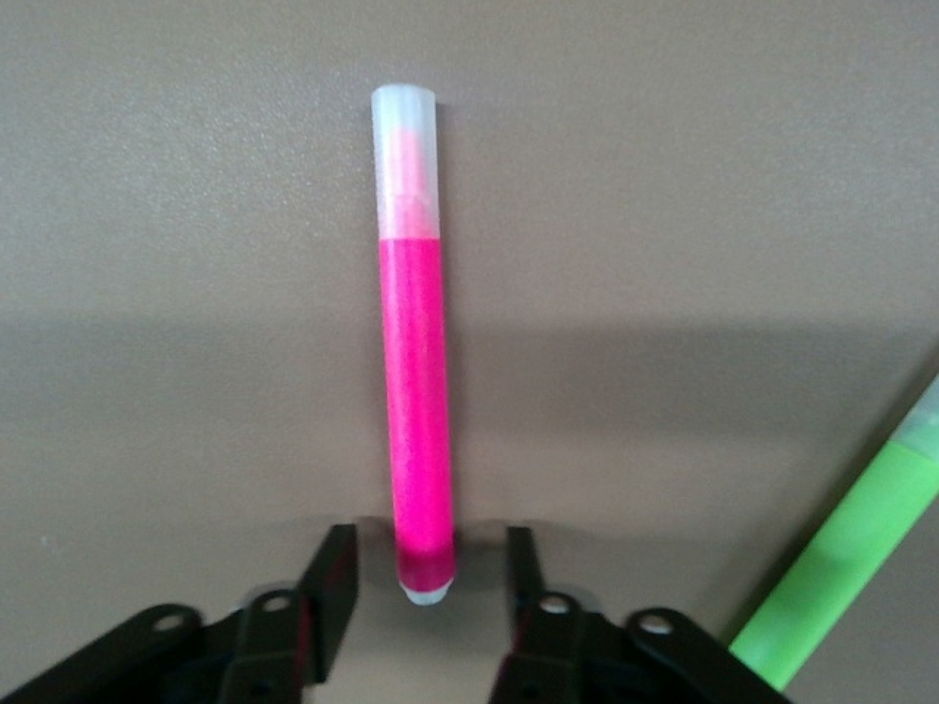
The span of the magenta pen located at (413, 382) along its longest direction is 134 millimeters.
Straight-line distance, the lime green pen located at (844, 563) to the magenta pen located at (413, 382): 123 millimeters.
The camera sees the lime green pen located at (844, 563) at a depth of 148 millimeters.
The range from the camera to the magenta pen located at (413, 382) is 142 millimeters.
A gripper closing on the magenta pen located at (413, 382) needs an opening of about 16 millimeters.
